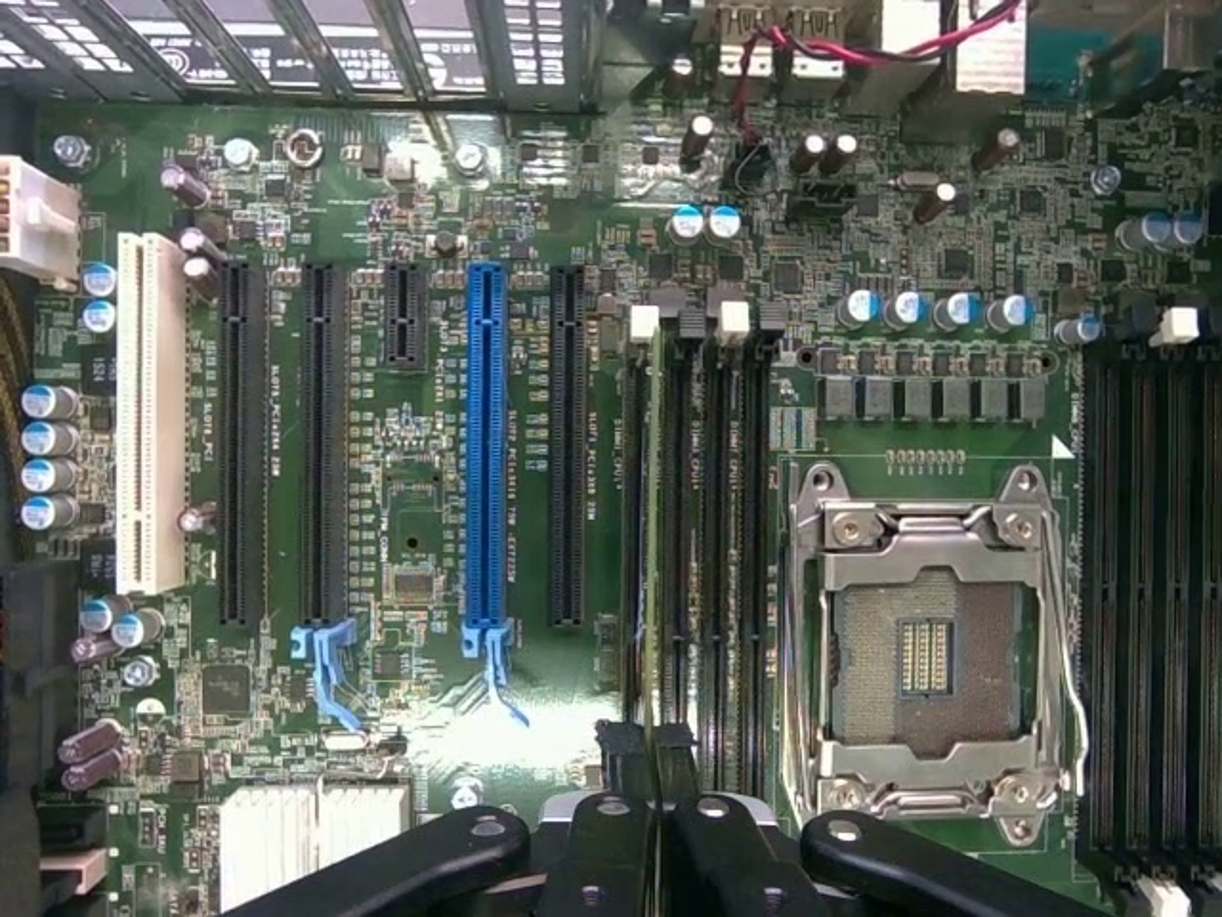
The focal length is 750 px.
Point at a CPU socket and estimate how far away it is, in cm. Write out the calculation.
Pixel: (930, 650)
Edges: (931, 817), (937, 501)
Size in pixels = √((937 - 931)² + (817 - 501)²) = 316 px
True size ≈ 8.3 cm
Depth = focal length × true size / size in pixels = 750 × 8.3 / 316 = 19.7 cm
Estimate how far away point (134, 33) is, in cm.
16.3
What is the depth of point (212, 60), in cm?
17.7
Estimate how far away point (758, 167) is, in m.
0.189
